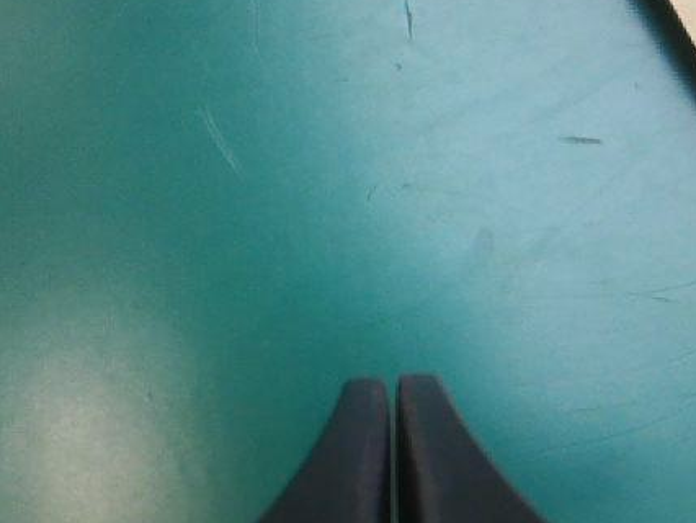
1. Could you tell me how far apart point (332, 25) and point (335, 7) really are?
About 4 mm.
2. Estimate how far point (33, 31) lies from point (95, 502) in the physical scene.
About 111 mm.
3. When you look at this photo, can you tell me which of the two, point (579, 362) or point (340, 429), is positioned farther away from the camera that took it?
Point (579, 362).
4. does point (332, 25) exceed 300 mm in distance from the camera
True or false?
False.
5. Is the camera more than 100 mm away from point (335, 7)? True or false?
True.
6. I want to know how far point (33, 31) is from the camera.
About 197 mm.
